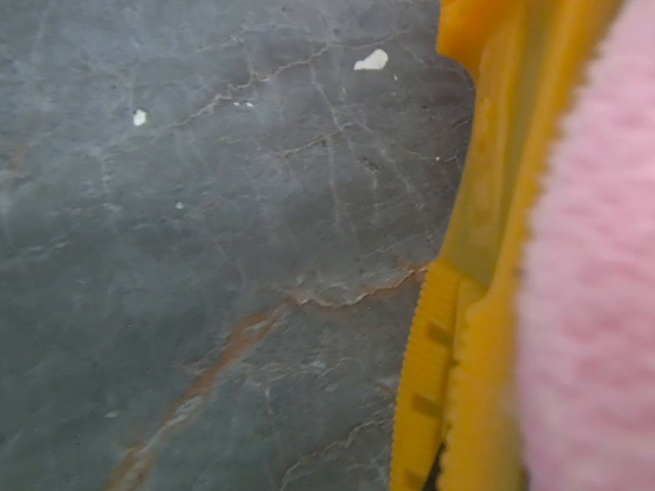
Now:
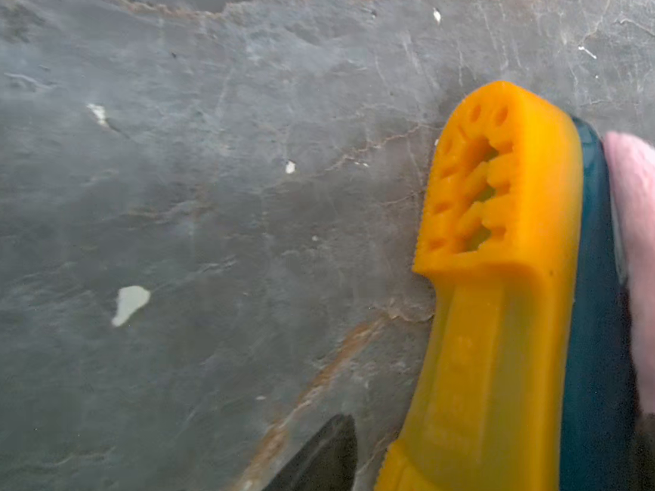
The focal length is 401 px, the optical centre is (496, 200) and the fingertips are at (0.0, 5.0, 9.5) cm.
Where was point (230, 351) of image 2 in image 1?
[66, 355]
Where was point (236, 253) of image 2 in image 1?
[68, 231]
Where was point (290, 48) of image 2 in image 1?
out of view
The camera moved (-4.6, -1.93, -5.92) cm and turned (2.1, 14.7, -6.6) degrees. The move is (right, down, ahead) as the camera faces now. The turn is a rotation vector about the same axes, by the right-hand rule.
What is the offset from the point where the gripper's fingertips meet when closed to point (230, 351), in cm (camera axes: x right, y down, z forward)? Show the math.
Same point in image 1: (66, 355)
Lens distortion: small
With the camera's turn undone = (66, 355) rotated by (-2.1, -14.7, 6.6) degrees = (-289, 365)
Shift in x = -289 - 230 = -519 px
Pixels from centre = -289 - 496 = -785 px
Depth = (focal length × move right - pixels from centre × move ahead) / shift = (401 × (-4.6) - (-785) × (-5.92)) / (-519) = (-1844.6 - 4647.2) / (-519) = -6491.8 / (-519) = 12.5 cm
Right of the camera ≈ -8.3 cm
Down from the camera ≈ 4.4 cm
From the fingertips = (right, down, depth) - fingertips = (-8.3, 4.4, 12.5) - (0.0, 5.0, 9.5) = (-8.3, -0.6, 3.0) cm
Between the fingers? no
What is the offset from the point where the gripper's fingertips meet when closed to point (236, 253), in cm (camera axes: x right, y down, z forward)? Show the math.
Same point in image 1: (68, 231)
Lens distortion: small
With the camera's turn undone = (68, 231) rotated by (-2.1, -14.7, 6.6) degrees = (-248, 184)
Shift in x = -248 - 236 = -484 px
Pixels from centre = -248 - 496 = -744 px
Depth = (focal length × move right - pixels from centre × move ahead) / shift = (401 × (-4.6) - (-744) × (-5.92)) / (-484) = (-1844.6 - 4404.48) / (-484) = -6249.08 / (-484) = 12.9 cm
Right of the camera = (x - centre x) × depth / focal length = (236 - 496) × 12.9 / 401 = -8.4 cm
Down from the camera = (y - centre y) × depth / focal length = (253 - 200) × 12.9 / 401 = 1.7 cm
From the fingertips = (right, down, depth) - fingertips = (-8.4, 1.7, 12.9) - (0.0, 5.0, 9.5) = (-8.4, -3.3, 3.4) cm
Between the fingers? no
